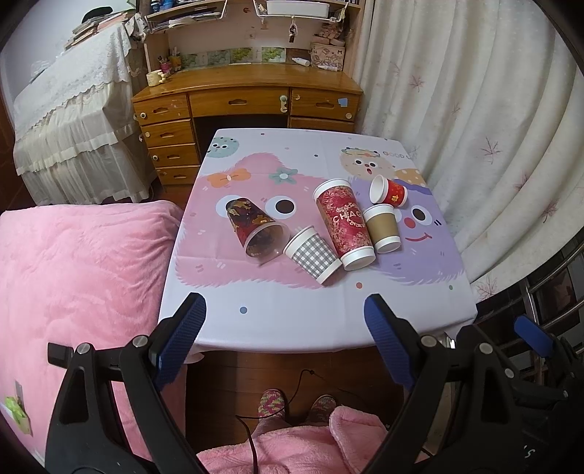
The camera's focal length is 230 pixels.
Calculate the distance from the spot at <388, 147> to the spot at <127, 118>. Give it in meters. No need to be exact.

1.45 meters

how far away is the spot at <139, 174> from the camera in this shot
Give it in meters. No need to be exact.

1.26 meters

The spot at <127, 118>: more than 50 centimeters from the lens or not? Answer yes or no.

Yes

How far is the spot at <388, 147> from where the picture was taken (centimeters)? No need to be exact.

74 centimeters

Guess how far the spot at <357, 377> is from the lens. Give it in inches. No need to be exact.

34 inches

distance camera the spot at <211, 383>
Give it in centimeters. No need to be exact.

83 centimeters

